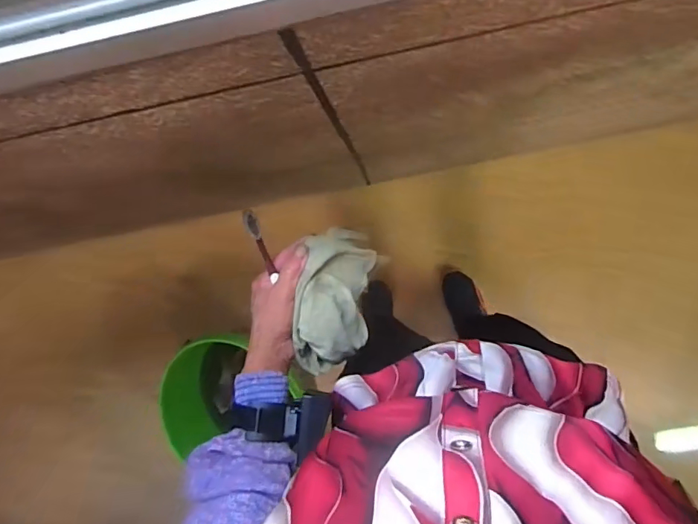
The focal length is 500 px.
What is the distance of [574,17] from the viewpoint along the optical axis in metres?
0.341

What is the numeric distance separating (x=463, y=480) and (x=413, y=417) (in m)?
0.078

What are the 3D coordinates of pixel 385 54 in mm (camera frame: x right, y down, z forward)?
(24, -140, 340)

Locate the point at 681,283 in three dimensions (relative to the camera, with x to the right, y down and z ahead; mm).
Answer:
(810, 52, 1225)

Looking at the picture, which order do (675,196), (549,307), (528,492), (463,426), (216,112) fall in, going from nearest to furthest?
(528,492) → (463,426) → (216,112) → (675,196) → (549,307)

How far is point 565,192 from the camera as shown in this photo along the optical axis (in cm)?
126.2

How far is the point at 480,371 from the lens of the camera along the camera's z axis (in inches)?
16.75

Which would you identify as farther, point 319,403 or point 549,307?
point 549,307

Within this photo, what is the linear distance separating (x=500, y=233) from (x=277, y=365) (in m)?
1.005

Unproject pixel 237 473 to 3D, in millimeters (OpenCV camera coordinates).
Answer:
(-98, 186, 441)

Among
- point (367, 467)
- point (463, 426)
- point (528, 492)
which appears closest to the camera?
point (528, 492)

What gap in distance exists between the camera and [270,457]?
0.456 metres

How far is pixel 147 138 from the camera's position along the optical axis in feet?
1.457

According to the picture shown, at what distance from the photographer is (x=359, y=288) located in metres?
0.539

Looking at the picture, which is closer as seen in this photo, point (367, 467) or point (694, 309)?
point (367, 467)

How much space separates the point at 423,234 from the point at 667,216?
59.0cm

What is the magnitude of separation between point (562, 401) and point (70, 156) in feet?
1.574

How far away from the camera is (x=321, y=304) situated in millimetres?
491

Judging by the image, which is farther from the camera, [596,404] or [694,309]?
[694,309]

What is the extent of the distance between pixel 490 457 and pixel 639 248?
116.1 cm

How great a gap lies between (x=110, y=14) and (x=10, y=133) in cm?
16.2

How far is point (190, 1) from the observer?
26.2cm

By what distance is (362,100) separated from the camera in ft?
1.475
